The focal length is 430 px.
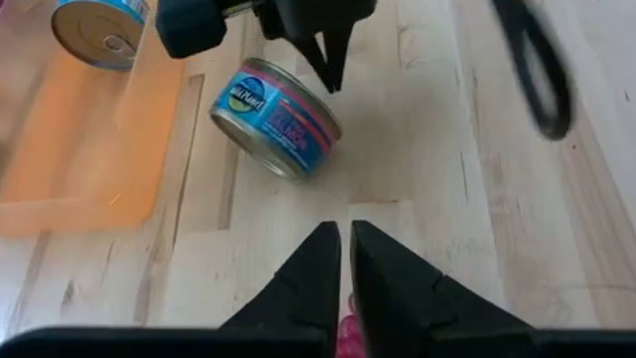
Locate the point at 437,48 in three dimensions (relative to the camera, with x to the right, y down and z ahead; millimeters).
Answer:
(94, -104, 341)

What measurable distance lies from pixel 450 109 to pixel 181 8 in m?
0.195

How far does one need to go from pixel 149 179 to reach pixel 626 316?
0.318m

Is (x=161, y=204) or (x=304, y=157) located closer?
(x=304, y=157)

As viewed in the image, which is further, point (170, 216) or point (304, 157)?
point (170, 216)

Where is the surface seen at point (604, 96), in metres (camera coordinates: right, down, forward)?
(0.192, -0.055, 0.290)

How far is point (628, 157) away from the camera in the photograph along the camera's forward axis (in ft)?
0.882

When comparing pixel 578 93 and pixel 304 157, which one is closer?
pixel 304 157

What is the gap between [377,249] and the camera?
0.289 ft

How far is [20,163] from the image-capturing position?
0.397m

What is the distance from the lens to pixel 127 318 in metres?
0.301

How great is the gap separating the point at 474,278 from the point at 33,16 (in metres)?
0.484

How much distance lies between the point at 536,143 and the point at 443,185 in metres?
0.067

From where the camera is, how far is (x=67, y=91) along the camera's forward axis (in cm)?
42.6

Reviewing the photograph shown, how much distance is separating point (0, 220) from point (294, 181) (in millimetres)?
225

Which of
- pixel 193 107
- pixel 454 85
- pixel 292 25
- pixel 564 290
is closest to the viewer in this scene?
pixel 292 25

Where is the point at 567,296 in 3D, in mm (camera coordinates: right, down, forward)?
(138, 65, 244)

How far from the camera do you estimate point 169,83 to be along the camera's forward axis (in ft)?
1.218

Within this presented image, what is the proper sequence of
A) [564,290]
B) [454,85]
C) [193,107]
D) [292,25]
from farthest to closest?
[193,107]
[454,85]
[564,290]
[292,25]

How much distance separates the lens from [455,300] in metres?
0.067

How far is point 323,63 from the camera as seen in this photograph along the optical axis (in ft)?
0.960

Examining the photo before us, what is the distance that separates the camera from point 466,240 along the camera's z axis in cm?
27.0

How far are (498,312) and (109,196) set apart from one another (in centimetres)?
27.9
